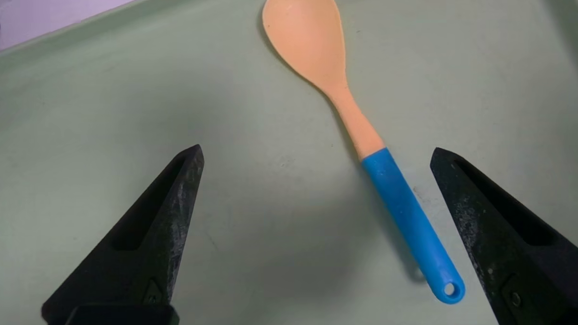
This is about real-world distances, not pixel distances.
spatial distance the spot at 253,64 to the spot at 486,156 ... 137 mm
the spot at 486,156 distance from viewpoint ... 159 mm
real distance the spot at 204,115 to the spot at 178,130 ... 17 mm
